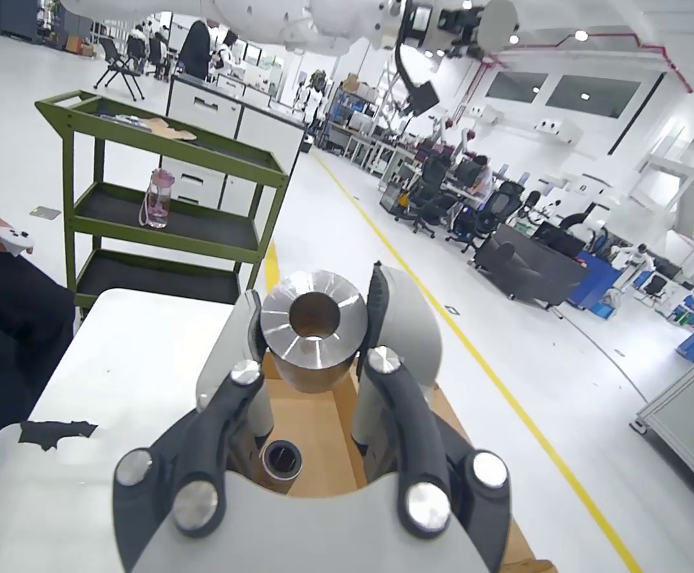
I'd like the distance from the camera to the spot at pixel (471, 417). around 1.57 metres
From the viewpoint of this shot, is the spot at pixel (519, 498) under 0.7 metres away? no
Using depth, how far is the spot at pixel (471, 417) from the spot at pixel (519, 498)? around 0.39 metres
